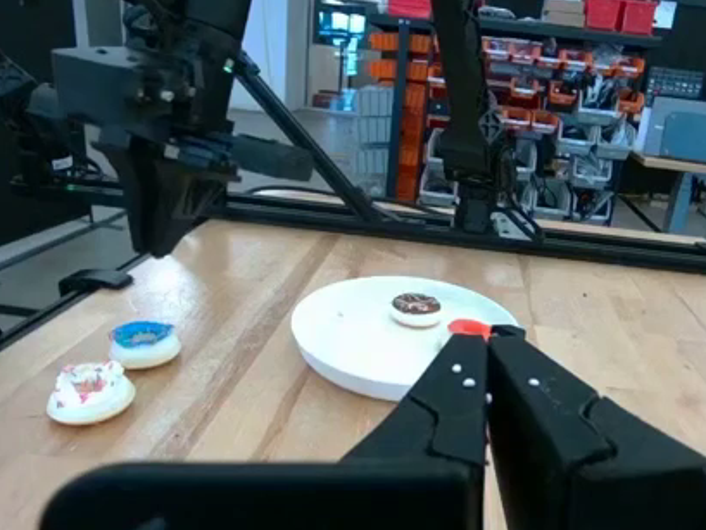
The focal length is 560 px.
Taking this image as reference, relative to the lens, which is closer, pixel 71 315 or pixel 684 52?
pixel 71 315

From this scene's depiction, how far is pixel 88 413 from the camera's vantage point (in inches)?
14.52

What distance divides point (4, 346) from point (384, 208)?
486mm

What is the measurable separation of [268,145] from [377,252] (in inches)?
14.57

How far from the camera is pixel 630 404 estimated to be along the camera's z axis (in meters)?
0.406

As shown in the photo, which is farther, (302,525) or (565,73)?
(565,73)

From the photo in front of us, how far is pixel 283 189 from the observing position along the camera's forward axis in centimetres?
89.4

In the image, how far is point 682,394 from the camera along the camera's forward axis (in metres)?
0.423

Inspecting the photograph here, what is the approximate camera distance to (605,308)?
0.573m

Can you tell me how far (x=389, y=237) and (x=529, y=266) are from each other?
189 mm

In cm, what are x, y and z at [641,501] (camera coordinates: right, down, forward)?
(2.3, 1.9, 4.2)

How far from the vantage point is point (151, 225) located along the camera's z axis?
1.250ft

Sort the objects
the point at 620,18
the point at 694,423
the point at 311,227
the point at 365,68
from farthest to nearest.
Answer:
the point at 365,68
the point at 620,18
the point at 311,227
the point at 694,423

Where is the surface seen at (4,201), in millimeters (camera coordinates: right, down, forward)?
(-1498, -281, 2629)

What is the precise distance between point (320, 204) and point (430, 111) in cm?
188.9

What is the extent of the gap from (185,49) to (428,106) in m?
2.312

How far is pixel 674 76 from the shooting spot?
122.90 inches

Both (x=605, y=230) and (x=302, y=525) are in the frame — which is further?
(x=605, y=230)

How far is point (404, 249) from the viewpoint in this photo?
717 millimetres

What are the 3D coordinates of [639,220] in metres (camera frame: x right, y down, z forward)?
(1.654, -0.259, 3.039)

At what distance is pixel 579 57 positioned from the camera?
205.9cm

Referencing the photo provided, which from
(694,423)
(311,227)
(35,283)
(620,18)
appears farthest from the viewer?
(35,283)

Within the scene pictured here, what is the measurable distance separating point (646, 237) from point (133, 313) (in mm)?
675
